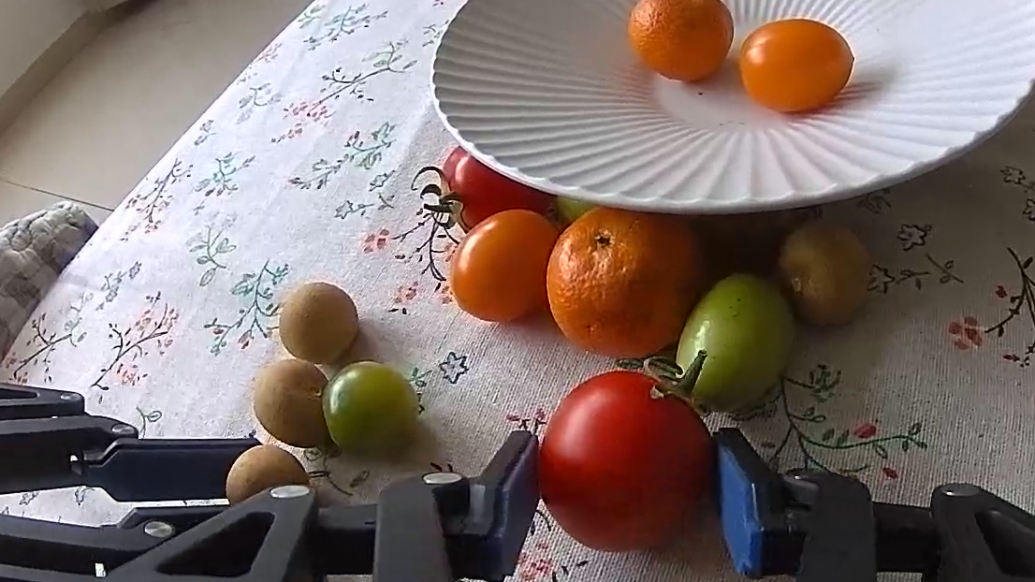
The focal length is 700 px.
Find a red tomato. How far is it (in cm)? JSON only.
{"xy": [623, 458], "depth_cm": 12.1}
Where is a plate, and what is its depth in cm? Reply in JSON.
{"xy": [534, 61], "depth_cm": 24.3}
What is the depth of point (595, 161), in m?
0.19
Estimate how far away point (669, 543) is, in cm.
15.6
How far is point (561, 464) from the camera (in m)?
0.12
